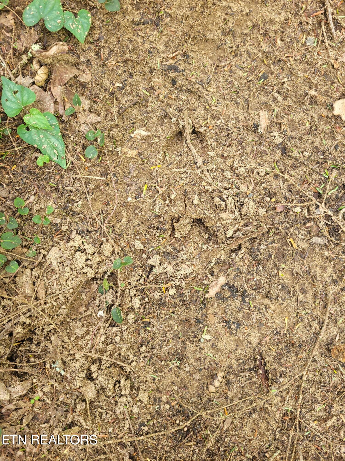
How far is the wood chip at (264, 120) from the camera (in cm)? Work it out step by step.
Edge pixels: (262, 110), (263, 132)
True size ≈ 3.9 cm
Size in the image = √((263 − 262)² + (132 − 110)²) = 22 px
Focal length ≈ 350 px
Depth = focal length × true size ÷ size in the image = 350 × 3.9 ÷ 22 = 62.0 cm
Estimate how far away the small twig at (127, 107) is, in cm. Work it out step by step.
Edge pixels: (118, 113), (137, 99)
True size ≈ 4.0 cm
Size in the image = √((137 − 118)² + (113 − 99)²) = 24 px
Depth = focal length × true size ÷ size in the image = 350 × 4.0 ÷ 24 = 58.3 cm
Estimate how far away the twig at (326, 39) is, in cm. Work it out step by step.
Edge pixels: (322, 21), (330, 58)
True size ≈ 6.8 cm
Size in the image = √((330 − 322)² + (58 − 21)²) = 38 px
Depth = focal length × true size ÷ size in the image = 350 × 6.8 ÷ 38 = 62.6 cm
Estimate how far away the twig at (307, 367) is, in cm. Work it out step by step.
Edge pixels: (330, 294), (290, 460)
True size ≈ 26.6 cm
Size in the image = √((330 − 290)² + (460 − 294)²) = 171 px
Depth = focal length × true size ÷ size in the image = 350 × 26.6 ÷ 171 = 54.4 cm
